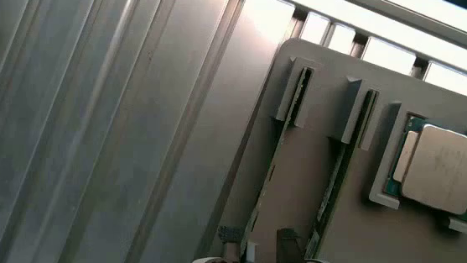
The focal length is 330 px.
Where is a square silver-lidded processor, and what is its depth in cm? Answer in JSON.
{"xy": [446, 162], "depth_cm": 17.0}
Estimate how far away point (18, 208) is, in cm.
20.7
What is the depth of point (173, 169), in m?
0.20
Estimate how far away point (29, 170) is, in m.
0.21
